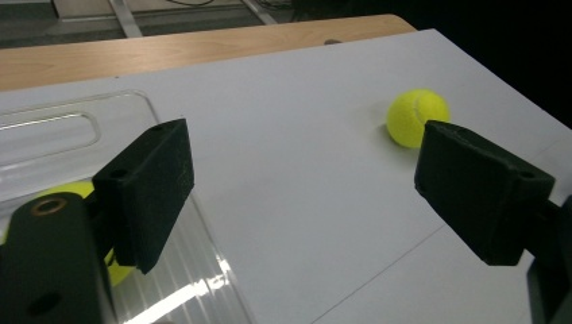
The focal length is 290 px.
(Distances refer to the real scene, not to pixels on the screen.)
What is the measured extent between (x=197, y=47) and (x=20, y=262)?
1.346 ft

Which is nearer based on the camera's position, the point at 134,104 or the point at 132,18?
the point at 134,104

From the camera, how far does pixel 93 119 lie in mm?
271

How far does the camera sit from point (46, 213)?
0.064 meters

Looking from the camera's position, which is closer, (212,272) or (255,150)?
(212,272)

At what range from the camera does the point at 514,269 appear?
0.280m

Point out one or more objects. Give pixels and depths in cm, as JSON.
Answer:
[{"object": "bin", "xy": [54, 128], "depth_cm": 25.5}]

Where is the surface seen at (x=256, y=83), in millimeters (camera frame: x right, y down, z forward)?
(-36, -97, 360)

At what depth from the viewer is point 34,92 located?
0.902 ft

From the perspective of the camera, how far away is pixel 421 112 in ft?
1.004

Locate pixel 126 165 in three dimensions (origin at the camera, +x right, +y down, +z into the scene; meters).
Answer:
(-0.040, 0.001, 0.073)

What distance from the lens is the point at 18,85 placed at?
0.301m

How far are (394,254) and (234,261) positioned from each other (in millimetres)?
140

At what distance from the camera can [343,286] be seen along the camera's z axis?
8.99 inches

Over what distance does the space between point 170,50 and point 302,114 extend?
0.679 ft

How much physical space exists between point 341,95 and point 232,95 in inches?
5.67

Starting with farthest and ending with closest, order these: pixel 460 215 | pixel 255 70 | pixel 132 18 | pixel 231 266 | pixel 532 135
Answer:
1. pixel 132 18
2. pixel 532 135
3. pixel 255 70
4. pixel 231 266
5. pixel 460 215

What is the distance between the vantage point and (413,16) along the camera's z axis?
129.0 cm
